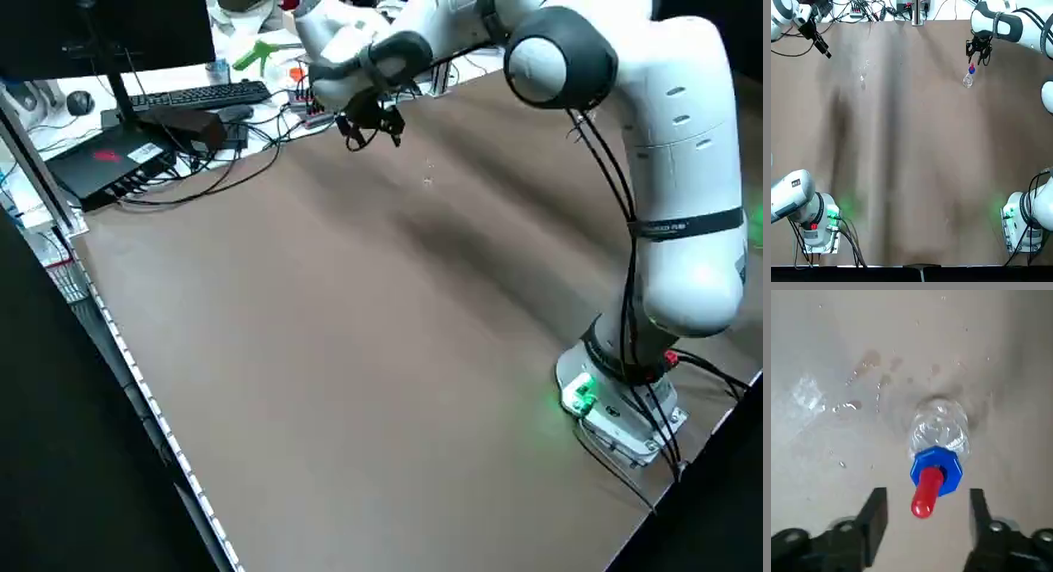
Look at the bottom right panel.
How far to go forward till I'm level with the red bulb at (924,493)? roughly 0.009 metres
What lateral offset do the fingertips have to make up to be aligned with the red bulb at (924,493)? 0.004 metres to the left
